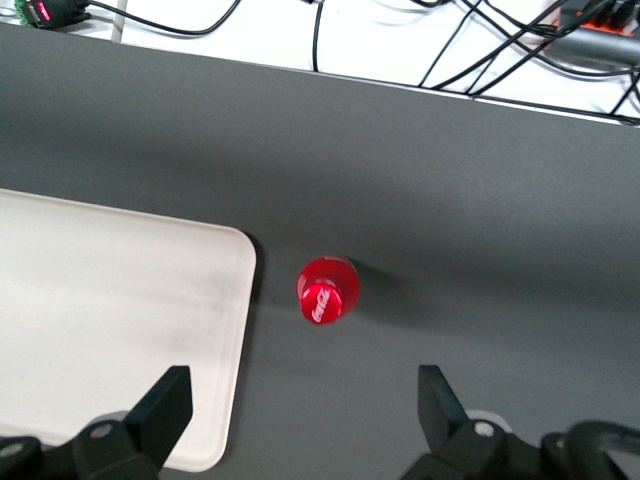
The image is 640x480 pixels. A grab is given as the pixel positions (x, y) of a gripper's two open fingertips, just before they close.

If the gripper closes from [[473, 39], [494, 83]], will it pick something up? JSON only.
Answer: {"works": true}

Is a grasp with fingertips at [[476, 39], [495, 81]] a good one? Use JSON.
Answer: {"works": true}

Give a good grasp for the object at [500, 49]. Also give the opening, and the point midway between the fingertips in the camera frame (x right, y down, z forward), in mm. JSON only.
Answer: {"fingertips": [[476, 50], [488, 74]], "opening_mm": 29, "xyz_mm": [165, -187, 400]}

